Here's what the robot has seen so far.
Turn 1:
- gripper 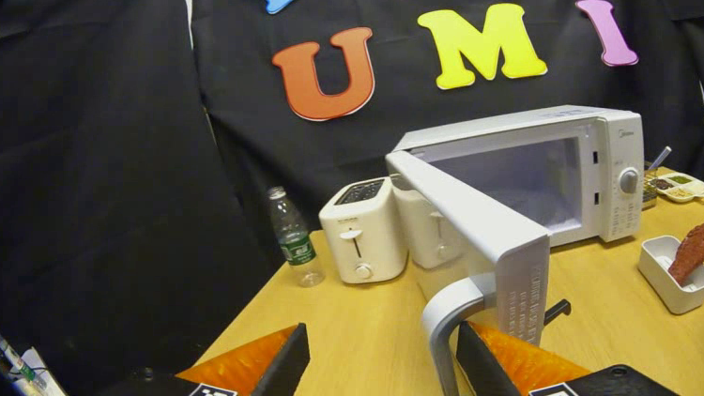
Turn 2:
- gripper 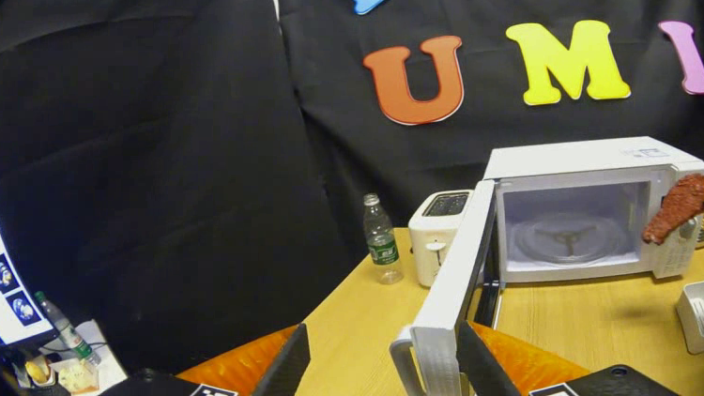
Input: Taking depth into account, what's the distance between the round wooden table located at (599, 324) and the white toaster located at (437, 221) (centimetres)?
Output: 36.1 cm
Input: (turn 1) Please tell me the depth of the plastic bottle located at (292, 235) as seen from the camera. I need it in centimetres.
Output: 52.5 cm
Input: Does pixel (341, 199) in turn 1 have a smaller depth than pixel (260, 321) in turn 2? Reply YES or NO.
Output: YES
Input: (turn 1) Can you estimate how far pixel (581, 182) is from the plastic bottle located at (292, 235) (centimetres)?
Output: 49.3 cm
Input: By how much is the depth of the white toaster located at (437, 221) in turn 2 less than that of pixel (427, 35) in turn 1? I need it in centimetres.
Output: 19.8 cm
